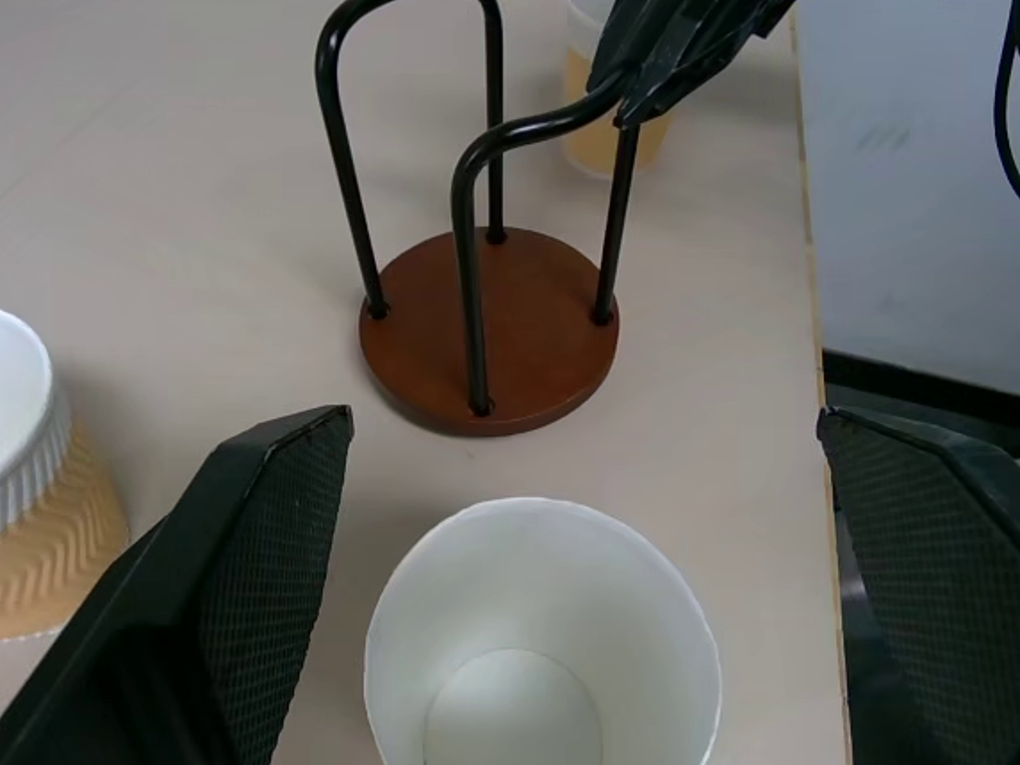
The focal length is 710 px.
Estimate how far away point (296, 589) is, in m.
0.080
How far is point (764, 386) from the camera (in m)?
0.299
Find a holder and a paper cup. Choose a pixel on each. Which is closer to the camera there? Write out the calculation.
Holder: at (551, 320), depth ≈ 29.9 cm
Paper cup: at (542, 666), depth ≈ 21.2 cm
Compare the depths: 21.2 < 29.9
Closer to the camera: paper cup
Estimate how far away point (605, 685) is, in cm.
19.7
